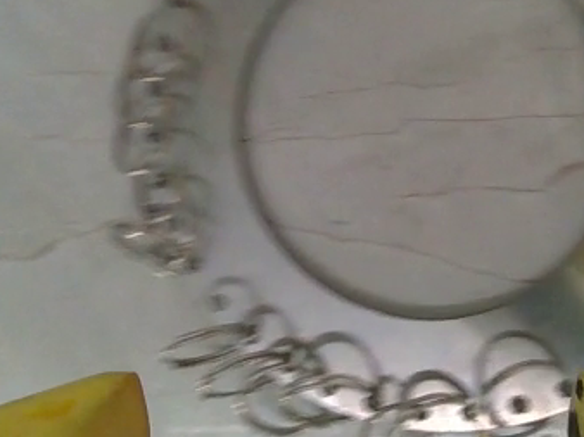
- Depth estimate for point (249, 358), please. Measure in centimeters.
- 17.9 cm.
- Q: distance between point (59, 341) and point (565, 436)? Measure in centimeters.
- 13.5 cm.
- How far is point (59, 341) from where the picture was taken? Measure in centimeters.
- 19.9 cm.
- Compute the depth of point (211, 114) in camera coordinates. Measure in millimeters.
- 169 mm.
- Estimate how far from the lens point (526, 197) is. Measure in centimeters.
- 14.6 cm.
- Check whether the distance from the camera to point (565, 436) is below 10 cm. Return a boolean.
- False
